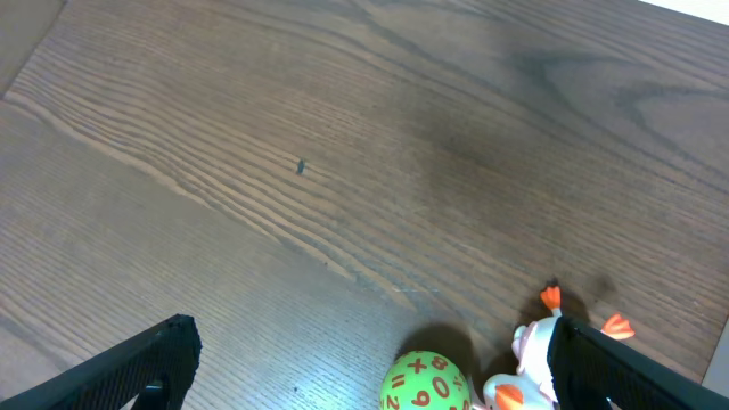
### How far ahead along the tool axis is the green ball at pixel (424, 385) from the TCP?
0.10 meters forward.

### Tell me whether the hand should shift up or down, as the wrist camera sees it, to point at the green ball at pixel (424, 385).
Go down to aim at the green ball at pixel (424, 385).

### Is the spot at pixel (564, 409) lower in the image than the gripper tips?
Yes.

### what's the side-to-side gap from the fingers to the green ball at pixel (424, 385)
Probably 0.04 meters right.

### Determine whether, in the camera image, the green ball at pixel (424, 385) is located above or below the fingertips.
In the camera image, the green ball at pixel (424, 385) is below the fingertips.

